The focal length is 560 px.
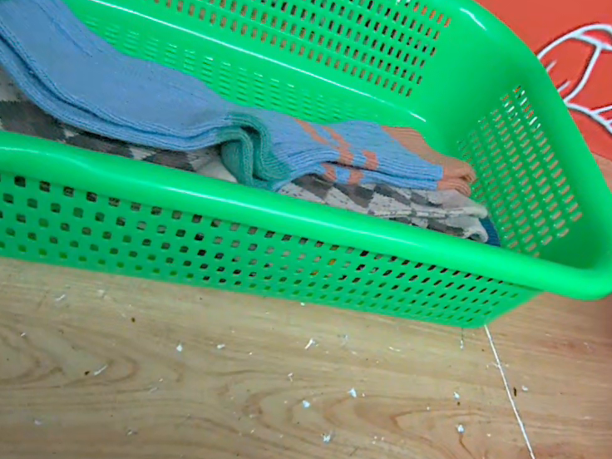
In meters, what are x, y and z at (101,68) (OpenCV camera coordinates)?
(-0.093, -0.071, 0.285)

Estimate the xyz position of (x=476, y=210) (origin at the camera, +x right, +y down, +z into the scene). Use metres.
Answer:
(0.109, -0.011, 0.339)

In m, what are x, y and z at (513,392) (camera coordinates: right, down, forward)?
(0.126, 0.092, 0.322)

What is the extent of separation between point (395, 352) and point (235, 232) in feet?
0.41

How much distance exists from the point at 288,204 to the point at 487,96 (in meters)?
0.28

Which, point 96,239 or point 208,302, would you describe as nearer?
point 96,239

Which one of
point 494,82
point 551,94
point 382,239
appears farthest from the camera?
point 494,82

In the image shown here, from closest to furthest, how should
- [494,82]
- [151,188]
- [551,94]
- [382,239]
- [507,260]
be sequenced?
[151,188], [382,239], [507,260], [551,94], [494,82]

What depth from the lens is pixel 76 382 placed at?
0.798ft

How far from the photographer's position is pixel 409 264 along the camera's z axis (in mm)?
259

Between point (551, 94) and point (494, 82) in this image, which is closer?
point (551, 94)

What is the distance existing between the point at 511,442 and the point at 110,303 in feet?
0.72

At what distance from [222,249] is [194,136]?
5.3cm

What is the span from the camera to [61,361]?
24.6 centimetres

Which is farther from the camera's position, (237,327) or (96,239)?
(237,327)

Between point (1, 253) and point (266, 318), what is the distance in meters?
0.12

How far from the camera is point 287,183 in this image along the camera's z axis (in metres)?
0.29

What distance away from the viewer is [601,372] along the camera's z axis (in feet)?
1.19

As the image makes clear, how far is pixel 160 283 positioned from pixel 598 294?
214 millimetres

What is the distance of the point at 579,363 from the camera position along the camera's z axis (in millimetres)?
359

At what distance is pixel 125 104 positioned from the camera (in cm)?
27.1

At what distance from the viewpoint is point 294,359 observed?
0.28 metres

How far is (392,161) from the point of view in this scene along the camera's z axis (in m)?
0.34
